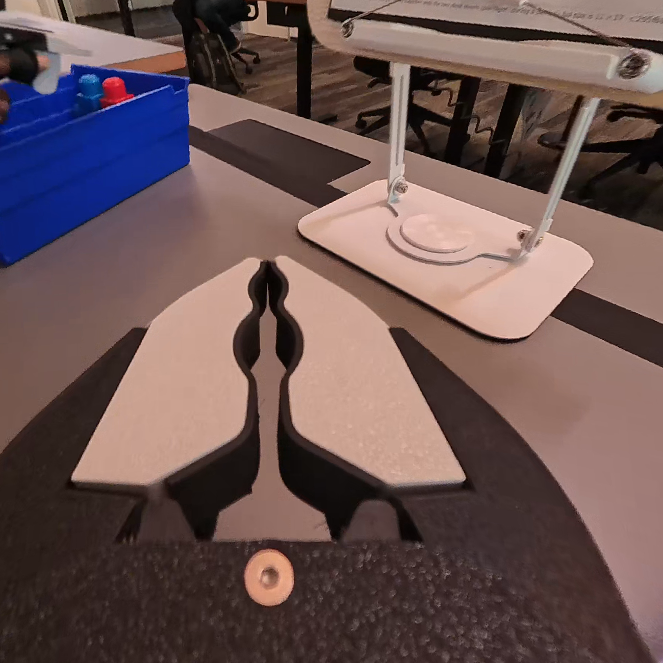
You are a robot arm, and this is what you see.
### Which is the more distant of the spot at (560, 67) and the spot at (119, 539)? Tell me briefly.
It would be the spot at (560, 67).

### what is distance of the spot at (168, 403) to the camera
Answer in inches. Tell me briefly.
Roughly 2.9 inches.

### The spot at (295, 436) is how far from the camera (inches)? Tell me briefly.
2.9 inches from the camera.

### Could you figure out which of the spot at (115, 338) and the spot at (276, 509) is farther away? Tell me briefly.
The spot at (115, 338).

